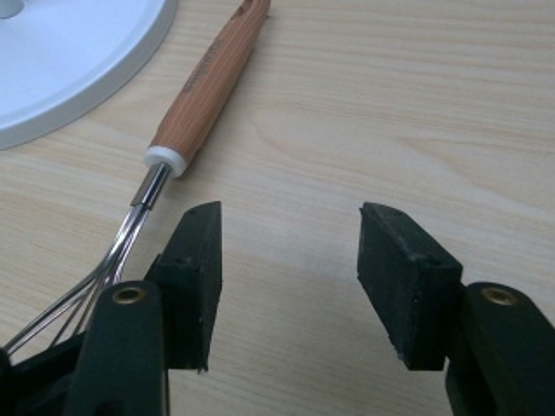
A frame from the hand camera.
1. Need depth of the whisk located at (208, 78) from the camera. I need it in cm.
17.0
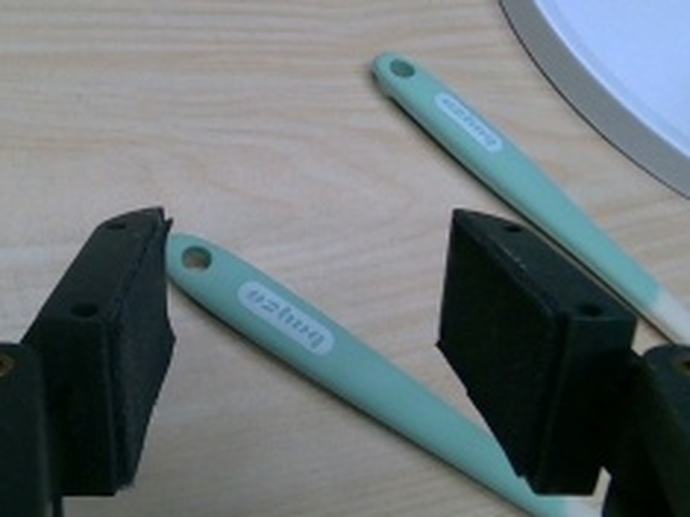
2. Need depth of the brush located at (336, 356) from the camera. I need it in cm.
14.5
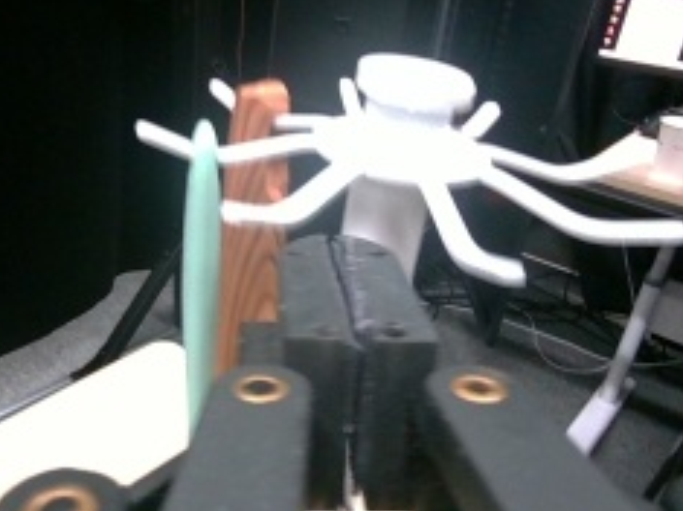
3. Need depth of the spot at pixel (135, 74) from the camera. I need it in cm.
153.3
